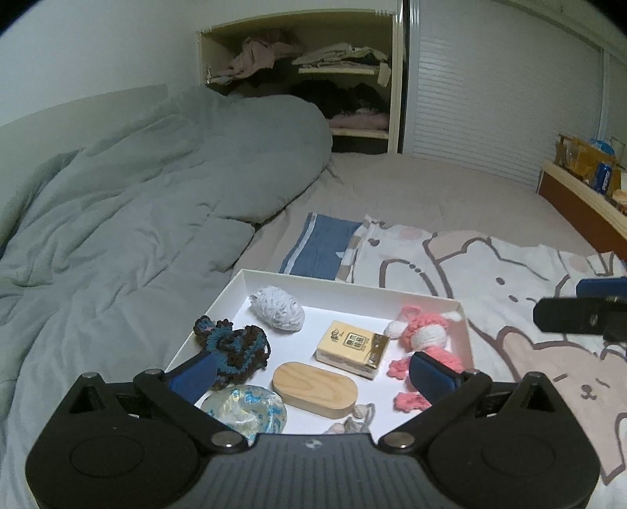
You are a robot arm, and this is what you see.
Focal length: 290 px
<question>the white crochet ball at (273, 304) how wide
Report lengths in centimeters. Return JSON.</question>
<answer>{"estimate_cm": 4.5}</answer>
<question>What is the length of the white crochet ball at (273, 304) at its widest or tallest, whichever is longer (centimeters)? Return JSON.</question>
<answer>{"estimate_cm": 7.6}</answer>
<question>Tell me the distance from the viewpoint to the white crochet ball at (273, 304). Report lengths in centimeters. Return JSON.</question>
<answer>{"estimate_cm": 36.1}</answer>
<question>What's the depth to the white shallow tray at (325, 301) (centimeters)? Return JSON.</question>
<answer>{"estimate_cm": 39.8}</answer>
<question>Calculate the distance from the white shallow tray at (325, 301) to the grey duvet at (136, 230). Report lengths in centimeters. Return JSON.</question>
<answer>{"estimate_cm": 29.4}</answer>
